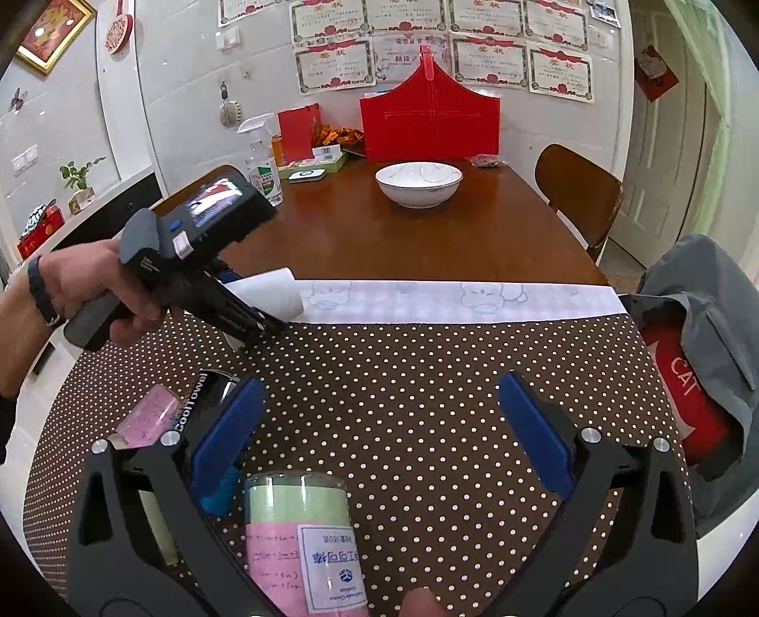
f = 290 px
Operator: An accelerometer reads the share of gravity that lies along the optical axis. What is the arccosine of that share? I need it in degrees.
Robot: 47
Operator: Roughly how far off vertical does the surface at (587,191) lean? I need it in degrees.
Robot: 18
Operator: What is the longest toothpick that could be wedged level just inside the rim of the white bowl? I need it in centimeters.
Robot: 15
